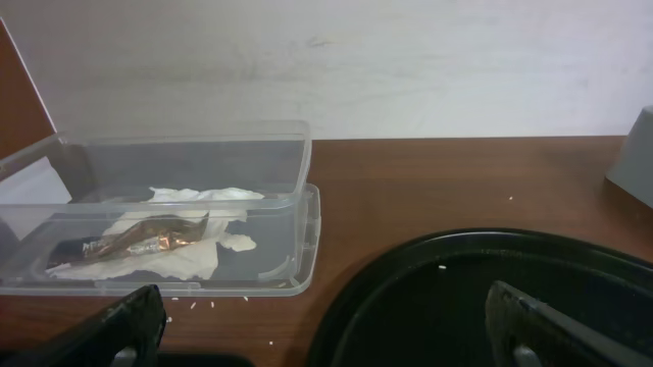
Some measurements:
**Question:** Is it point (413, 334) or point (474, 176) that's closer to the camera? Reply in plain English.
**Answer:** Of point (474, 176) and point (413, 334), the one nearer the lens is point (413, 334).

**Question:** Locate a brown wrapper and estimate the distance from the camera (cm).
**Answer:** (143, 243), 33 centimetres

**Question:** How far does the camera sit from point (57, 147)? Reply in plain English.
**Answer:** From where the picture was taken, point (57, 147) is about 43 centimetres away.

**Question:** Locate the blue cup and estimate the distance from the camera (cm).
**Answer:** I can't find the blue cup in this picture.

